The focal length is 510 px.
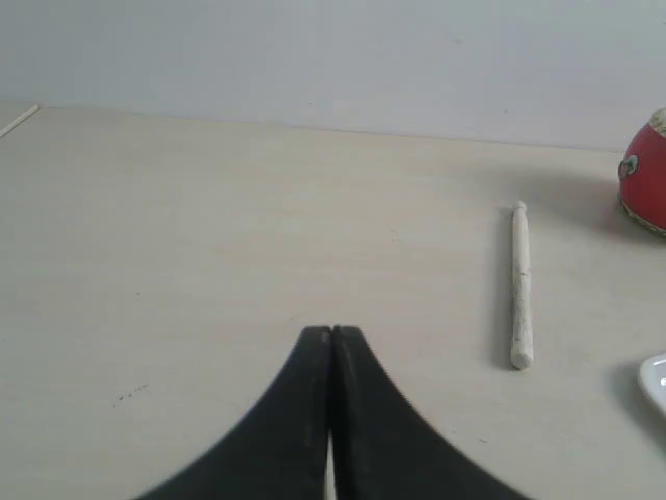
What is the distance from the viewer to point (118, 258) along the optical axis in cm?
42.6

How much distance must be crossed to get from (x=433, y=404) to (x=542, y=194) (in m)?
0.336

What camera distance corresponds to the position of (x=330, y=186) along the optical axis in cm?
55.3

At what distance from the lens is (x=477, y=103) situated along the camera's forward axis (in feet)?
2.178

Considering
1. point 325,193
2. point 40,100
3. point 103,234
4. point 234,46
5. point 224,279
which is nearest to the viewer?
point 224,279

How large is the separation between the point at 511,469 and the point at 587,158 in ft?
1.598

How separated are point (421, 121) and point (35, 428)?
0.544 m

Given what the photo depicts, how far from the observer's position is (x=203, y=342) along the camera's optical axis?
0.357m

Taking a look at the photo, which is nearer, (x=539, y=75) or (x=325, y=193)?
(x=325, y=193)

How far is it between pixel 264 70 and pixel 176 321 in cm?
38.3

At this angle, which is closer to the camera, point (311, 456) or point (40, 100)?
point (311, 456)

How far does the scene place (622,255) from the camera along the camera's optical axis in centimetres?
48.3

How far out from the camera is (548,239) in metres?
0.498

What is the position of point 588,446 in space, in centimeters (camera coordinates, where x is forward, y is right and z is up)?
(31.0, 15.4, -13.1)

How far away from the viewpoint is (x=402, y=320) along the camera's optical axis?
388 mm

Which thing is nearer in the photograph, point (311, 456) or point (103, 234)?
point (311, 456)

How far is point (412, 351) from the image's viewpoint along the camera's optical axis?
36.3cm

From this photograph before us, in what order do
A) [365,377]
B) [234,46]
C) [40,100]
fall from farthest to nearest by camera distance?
[40,100]
[234,46]
[365,377]

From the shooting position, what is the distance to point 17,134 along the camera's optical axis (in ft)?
1.979

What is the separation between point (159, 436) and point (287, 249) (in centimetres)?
19.6

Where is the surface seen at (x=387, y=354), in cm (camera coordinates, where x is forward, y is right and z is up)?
(35.8, 4.0, -9.0)

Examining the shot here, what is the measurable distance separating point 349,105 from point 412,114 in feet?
0.276

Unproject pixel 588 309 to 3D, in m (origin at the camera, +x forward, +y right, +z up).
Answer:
(0.415, 0.207, -0.067)
